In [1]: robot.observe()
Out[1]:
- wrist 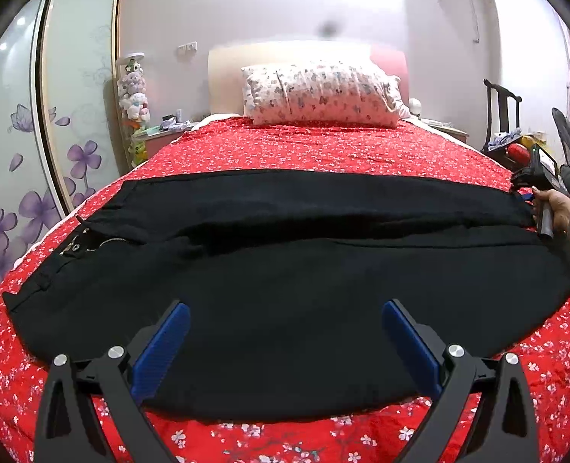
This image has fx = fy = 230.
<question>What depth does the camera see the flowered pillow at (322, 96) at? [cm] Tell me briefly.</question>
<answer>It's about 89.2 cm away.</answer>
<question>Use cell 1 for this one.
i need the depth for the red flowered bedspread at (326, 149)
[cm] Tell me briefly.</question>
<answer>That's 63.0 cm.</answer>
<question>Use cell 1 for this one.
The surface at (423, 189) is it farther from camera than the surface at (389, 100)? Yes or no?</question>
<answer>no</answer>
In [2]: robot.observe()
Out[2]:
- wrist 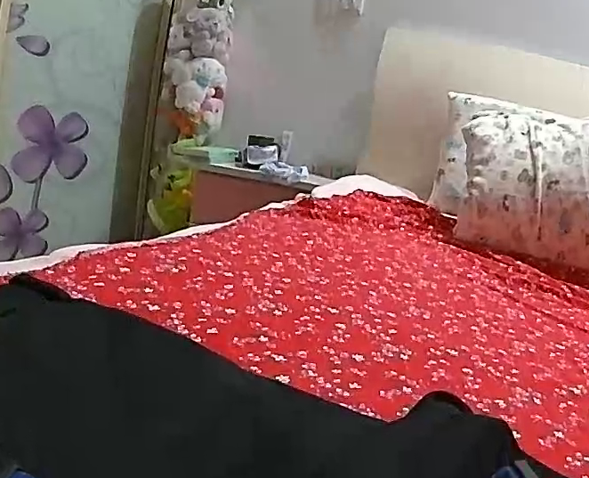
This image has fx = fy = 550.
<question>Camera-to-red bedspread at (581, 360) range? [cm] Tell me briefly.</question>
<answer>About 56.6 cm from the camera.</answer>
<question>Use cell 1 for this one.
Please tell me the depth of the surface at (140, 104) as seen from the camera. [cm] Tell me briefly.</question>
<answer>Its depth is about 139.5 cm.</answer>
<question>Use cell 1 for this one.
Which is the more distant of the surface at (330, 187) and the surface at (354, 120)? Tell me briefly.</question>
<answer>The surface at (354, 120) lies farther out.</answer>
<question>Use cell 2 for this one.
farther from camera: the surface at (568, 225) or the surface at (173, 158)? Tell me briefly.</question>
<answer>That would be the surface at (173, 158).</answer>
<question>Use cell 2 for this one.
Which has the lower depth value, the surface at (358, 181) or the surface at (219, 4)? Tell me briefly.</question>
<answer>The surface at (358, 181) is closer to the camera.</answer>
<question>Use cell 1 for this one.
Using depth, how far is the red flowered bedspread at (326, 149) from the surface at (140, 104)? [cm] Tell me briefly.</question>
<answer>Roughly 167.2 cm in a straight line.</answer>
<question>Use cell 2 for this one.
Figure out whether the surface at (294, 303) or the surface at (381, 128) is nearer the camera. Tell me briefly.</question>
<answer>Going with the surface at (294, 303).</answer>
